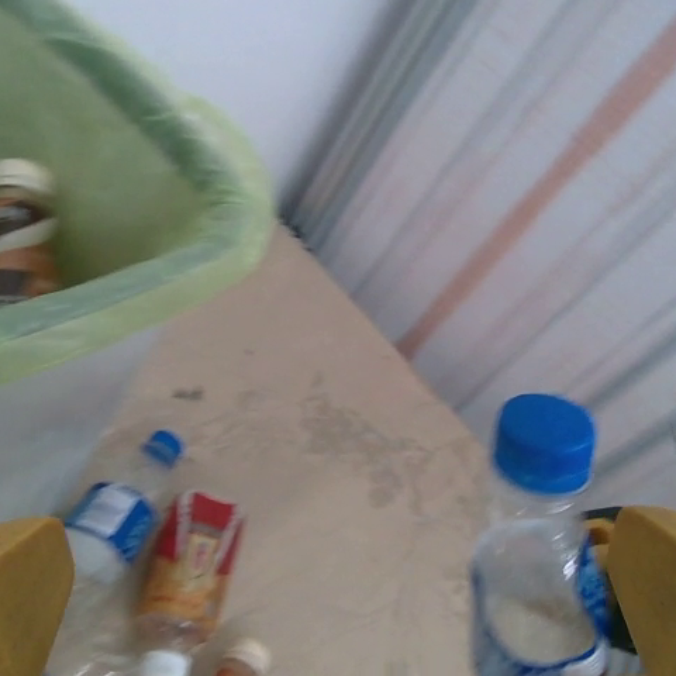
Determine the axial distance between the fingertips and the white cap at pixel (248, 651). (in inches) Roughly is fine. Approx. 7 inches.
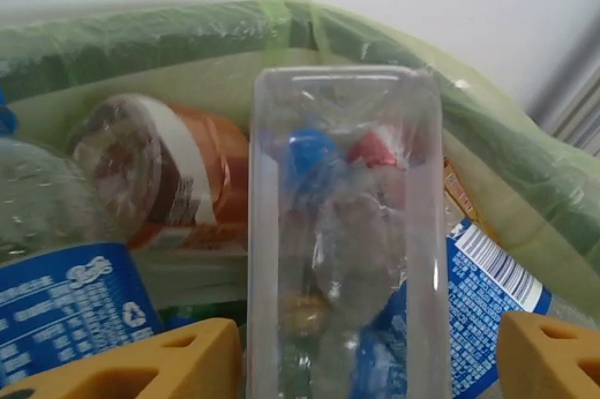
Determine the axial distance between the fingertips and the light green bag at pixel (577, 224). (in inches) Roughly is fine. Approx. 3 inches.
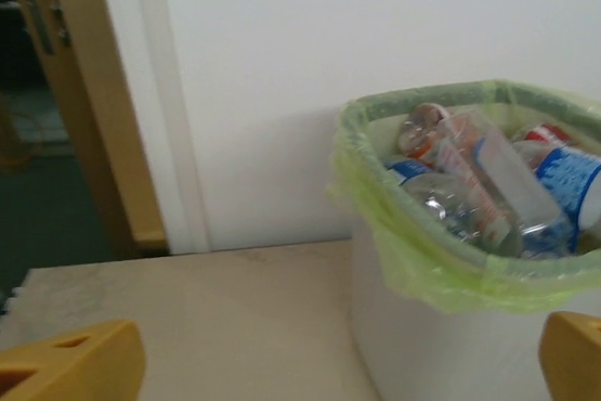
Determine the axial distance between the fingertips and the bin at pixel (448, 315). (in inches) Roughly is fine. Approx. 5 inches.
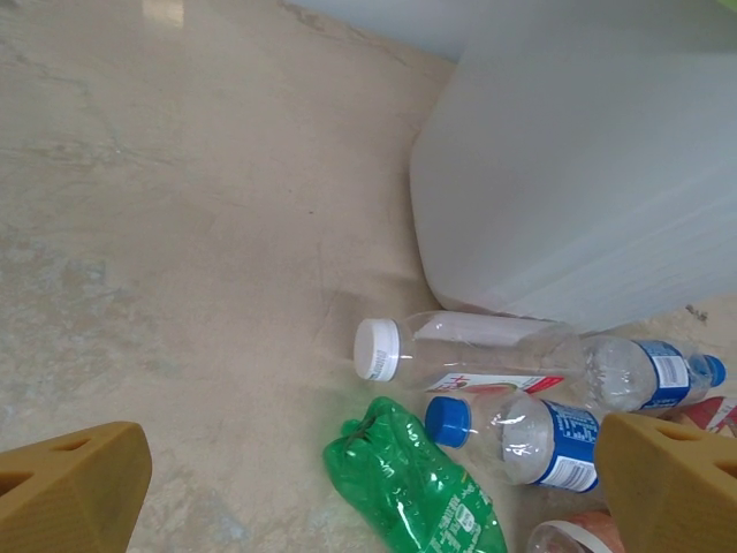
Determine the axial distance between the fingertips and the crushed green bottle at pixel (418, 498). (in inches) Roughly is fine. Approx. 4 inches.
